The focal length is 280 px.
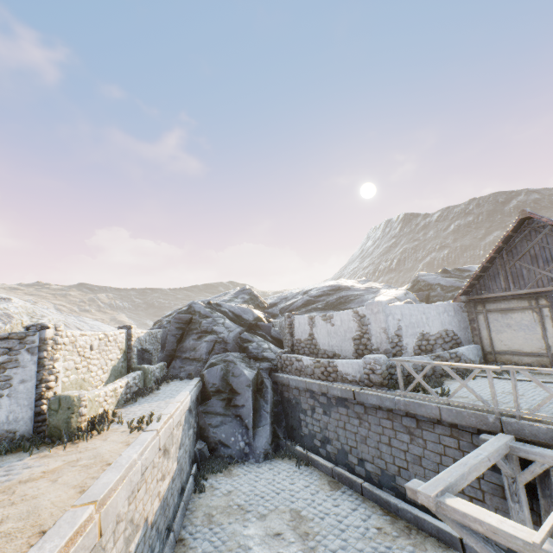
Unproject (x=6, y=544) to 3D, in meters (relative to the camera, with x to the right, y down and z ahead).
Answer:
(-3.61, 3.59, 3.70)

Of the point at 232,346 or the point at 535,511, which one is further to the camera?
the point at 232,346

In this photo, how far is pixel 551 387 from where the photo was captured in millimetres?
8500

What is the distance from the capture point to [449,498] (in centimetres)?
429

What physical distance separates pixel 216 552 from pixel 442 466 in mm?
6571

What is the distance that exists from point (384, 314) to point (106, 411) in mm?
10640

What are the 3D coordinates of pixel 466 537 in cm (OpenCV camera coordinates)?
(275, 380, 402)

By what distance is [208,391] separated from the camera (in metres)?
14.1

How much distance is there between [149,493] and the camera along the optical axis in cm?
645

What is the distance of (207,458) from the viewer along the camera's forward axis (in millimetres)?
12664

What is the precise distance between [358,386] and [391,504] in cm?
347

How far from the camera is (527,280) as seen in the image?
1066cm

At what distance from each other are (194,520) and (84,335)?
7269 millimetres

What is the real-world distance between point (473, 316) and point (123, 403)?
50.4 feet

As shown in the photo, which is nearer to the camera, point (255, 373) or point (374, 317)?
point (374, 317)

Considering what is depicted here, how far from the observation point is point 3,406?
724 cm

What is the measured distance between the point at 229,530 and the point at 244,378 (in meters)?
6.43

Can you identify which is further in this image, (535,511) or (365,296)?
(365,296)

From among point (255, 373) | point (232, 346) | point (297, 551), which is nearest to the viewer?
point (297, 551)

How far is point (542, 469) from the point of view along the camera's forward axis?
5371mm

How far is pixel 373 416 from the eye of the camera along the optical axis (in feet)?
31.7

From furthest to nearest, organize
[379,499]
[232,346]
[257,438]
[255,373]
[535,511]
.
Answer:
[232,346] → [255,373] → [257,438] → [379,499] → [535,511]

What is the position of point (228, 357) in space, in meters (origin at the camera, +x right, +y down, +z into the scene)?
(-2.59, 4.37, 14.96)
